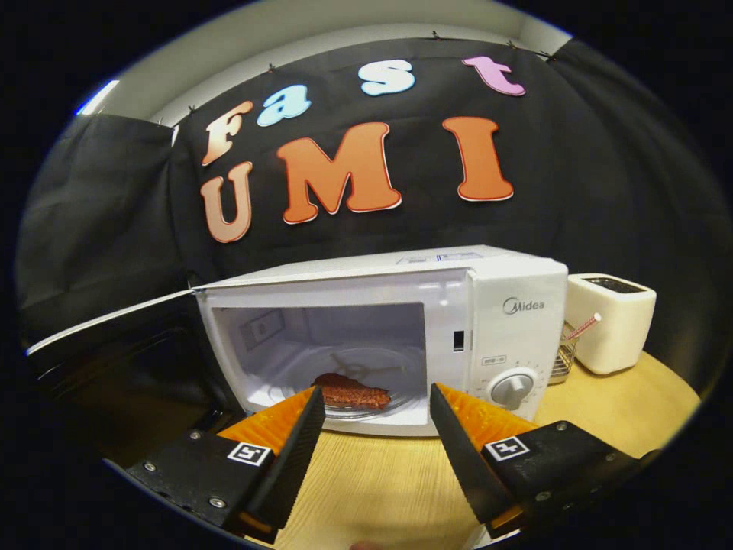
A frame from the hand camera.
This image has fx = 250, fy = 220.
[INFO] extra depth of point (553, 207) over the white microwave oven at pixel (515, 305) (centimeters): 34.7
